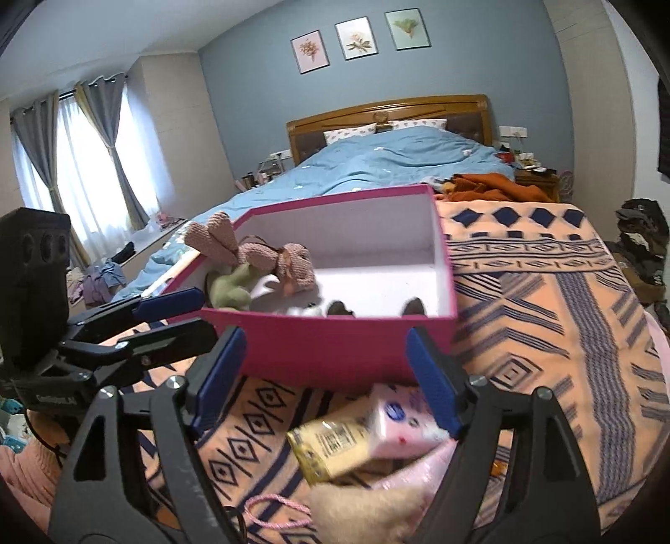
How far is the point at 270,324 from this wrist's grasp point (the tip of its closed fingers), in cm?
6.6

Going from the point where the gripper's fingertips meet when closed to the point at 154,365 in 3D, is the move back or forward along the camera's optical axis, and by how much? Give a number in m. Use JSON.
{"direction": "back", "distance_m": 0.037}

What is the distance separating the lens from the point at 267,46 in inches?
70.57

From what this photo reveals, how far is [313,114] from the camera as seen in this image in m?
2.070

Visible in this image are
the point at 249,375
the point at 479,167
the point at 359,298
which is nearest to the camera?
the point at 249,375

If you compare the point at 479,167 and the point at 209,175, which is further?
the point at 209,175

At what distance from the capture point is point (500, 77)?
123.6 cm

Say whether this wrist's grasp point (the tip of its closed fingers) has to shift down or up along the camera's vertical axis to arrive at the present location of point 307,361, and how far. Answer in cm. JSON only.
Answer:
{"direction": "down", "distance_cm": 4.3}

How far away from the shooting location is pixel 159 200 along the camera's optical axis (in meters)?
2.267

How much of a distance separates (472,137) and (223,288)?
202.5 cm

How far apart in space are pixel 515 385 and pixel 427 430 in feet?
0.355

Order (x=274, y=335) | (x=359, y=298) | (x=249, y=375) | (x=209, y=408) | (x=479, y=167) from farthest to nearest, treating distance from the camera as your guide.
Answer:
1. (x=479, y=167)
2. (x=359, y=298)
3. (x=249, y=375)
4. (x=274, y=335)
5. (x=209, y=408)

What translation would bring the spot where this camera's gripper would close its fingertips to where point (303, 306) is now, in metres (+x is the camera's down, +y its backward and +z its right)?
(0.021, -0.209, -0.029)

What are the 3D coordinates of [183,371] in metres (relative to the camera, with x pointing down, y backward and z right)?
(0.142, -0.278, -0.184)

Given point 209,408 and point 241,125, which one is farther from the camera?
point 241,125

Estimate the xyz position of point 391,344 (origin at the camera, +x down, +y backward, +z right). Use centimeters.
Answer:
(5.3, -15.7, 4.3)

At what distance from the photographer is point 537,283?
24.6 cm

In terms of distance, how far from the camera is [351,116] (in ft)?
6.203

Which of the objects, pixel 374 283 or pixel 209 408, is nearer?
pixel 209 408

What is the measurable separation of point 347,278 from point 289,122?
228.2cm

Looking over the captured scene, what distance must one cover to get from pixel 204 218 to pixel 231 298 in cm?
112.8

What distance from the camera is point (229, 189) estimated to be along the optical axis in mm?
2779

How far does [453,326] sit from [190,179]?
275.7cm

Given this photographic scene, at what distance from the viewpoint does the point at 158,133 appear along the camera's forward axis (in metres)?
1.871

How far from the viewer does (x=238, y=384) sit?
25.3 centimetres

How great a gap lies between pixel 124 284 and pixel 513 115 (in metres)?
3.429

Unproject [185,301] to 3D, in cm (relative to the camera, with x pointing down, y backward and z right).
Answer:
(3.0, -17.4, -10.6)
